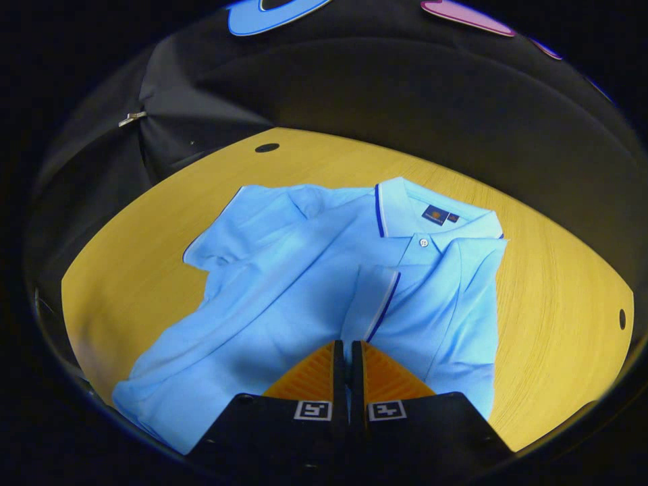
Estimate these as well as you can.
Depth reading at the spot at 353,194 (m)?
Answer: 0.272 m.
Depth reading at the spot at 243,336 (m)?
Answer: 0.149 m.
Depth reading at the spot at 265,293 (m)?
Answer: 0.173 m.
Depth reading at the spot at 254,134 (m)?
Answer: 0.519 m.
